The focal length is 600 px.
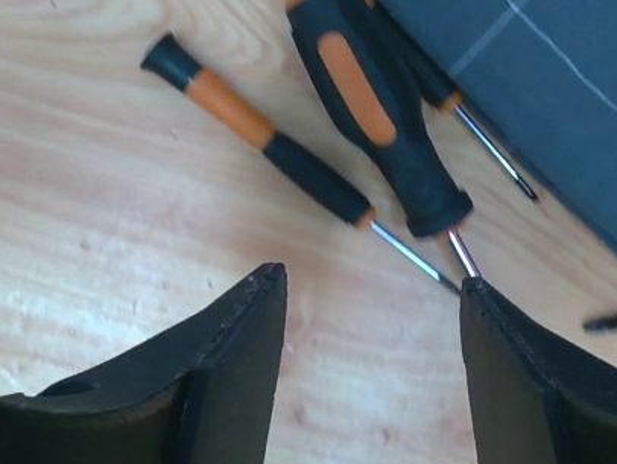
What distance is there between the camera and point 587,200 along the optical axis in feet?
0.66

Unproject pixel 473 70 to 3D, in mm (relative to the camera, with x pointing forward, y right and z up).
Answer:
(195, 56, 55)

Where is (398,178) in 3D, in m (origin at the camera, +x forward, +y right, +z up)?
(0.202, 0.031, 0.018)

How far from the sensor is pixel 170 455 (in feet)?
0.23

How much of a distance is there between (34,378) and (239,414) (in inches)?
5.72

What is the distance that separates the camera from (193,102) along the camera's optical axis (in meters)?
0.20

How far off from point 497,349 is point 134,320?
0.15 m

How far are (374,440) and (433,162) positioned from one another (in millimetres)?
113

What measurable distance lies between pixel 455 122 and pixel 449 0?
0.05 m

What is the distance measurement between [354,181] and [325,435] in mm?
99

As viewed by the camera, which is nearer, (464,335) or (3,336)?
(464,335)

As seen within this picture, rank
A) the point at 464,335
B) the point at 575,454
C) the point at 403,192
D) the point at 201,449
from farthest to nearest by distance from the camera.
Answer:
the point at 403,192
the point at 464,335
the point at 201,449
the point at 575,454

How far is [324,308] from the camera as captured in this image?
0.743 feet

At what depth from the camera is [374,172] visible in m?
0.22

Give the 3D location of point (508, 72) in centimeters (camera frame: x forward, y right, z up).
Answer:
(19.4, 6.8, 5.4)

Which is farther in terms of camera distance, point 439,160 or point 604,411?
point 439,160

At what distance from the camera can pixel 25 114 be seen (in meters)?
0.21

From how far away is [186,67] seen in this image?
0.20m

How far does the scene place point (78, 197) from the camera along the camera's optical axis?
0.21 meters

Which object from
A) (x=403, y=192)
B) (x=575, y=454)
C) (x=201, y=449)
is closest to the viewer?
(x=575, y=454)

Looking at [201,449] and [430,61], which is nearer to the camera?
[201,449]

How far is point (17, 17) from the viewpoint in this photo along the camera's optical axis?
0.20 m
